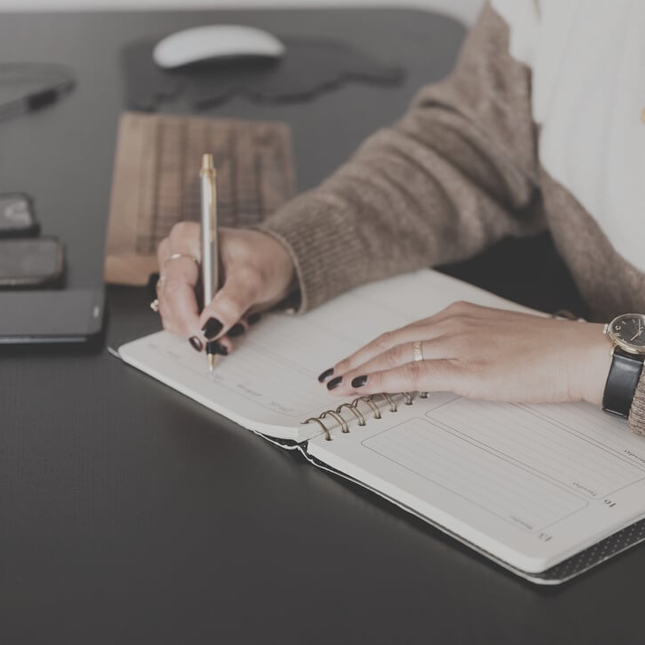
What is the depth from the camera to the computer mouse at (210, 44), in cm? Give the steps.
Edge pixels: (151, 55), (282, 42)
Physical span parallel to the image plane ~ 18.9 cm
Span in the image = sqrt((282 - 151)**2 + (55 - 42)**2) = 132 px
Focal length ~ 960 px
Depth = focal length * physical span / span in the image = 960 * 18.9 / 132 = 137.5 cm
